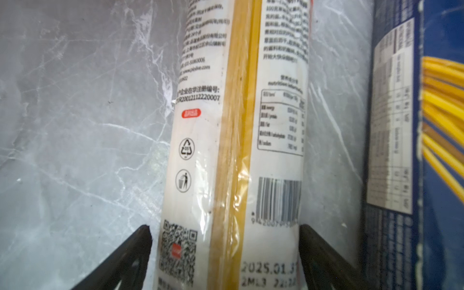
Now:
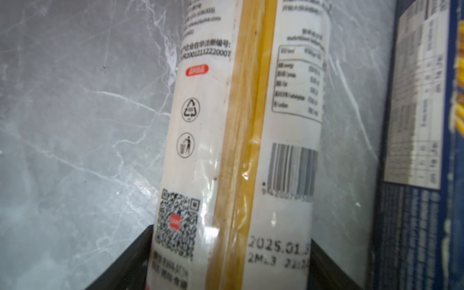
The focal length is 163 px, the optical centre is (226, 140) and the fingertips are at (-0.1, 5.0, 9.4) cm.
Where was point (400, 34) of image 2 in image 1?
[375, 63]
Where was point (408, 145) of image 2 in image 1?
[384, 170]
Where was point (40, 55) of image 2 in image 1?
[55, 93]
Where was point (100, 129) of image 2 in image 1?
[105, 157]
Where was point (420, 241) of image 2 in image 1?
[397, 264]
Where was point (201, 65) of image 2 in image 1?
[194, 109]
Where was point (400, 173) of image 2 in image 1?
[378, 197]
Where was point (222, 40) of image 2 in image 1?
[211, 86]
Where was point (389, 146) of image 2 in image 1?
[370, 169]
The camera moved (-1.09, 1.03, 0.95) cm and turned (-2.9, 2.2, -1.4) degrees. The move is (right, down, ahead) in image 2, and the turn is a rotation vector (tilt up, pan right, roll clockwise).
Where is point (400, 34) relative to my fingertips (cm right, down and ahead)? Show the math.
Same point in image 1: (375, 63)
Lens distortion: small
Without the rotation = (375, 63) rotated by (2.9, -2.2, 1.4) degrees = (369, 59)
Disparity in x = 369 − 400 = -31 px
Pixels from centre = 369 − 226 = 143 px
Depth = (focal length × move right − pixels from centre × move ahead) / disparity = (163 × (-1.09) − 143 × 0.95) / (-31) = (-177.67 − 135.85) / (-31) = -313.52 / (-31) = 10.1 cm
Right of the camera ≈ 10.8 cm
Down from the camera ≈ -6.2 cm
From the fingertips = (right, down, depth) − fingertips = (10.8, -6.2, 10.1) − (-0.1, 5.0, 9.4) = (10.9, -11.2, 0.7) cm
Is that point where the fingertips would close? no
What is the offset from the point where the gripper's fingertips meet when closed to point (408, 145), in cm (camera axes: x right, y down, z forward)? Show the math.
Same point in image 1: (384, 170)
Lens distortion: small
Without the rotation = (384, 170) rotated by (2.9, -2.2, 1.4) degrees = (370, 164)
Disparity in x = 370 − 408 = -38 px
Pixels from centre = 370 − 226 = 144 px
Depth = (focal length × move right − pixels from centre × move ahead) / disparity = (163 × (-1.09) − 144 × 0.95) / (-38) = (-177.67 − 136.8) / (-38) = -314.47 / (-38) = 8.3 cm
Right of the camera = (x − centre x) × depth / focal length = (408 − 226) × 8.3 / 163 = 9.3 cm
Down from the camera = (y − centre y) × depth / focal length = (145 − 140) × 8.3 / 163 = 0.3 cm
From the fingertips = (right, down, depth) − fingertips = (9.3, 0.3, 8.3) − (-0.1, 5.0, 9.4) = (9.4, -4.7, -1.1) cm
Is that point where the fingertips would close? no
